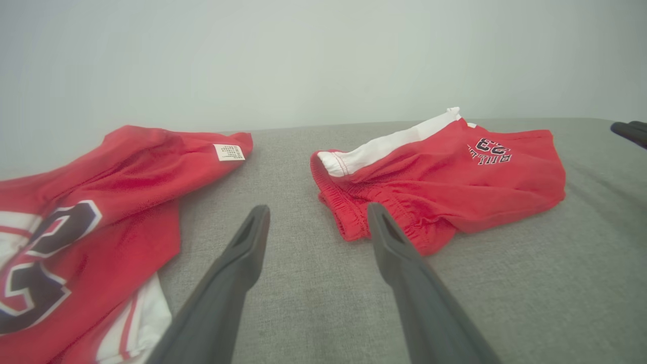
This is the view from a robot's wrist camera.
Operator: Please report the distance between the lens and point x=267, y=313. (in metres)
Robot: 0.168 metres
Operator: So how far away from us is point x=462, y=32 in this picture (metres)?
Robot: 0.511 metres
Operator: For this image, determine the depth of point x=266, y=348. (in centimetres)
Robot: 15.3 centimetres
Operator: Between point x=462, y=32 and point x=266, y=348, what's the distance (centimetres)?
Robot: 66.0 centimetres
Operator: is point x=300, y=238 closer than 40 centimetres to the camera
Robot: Yes
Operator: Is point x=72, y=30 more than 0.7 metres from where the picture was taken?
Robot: No
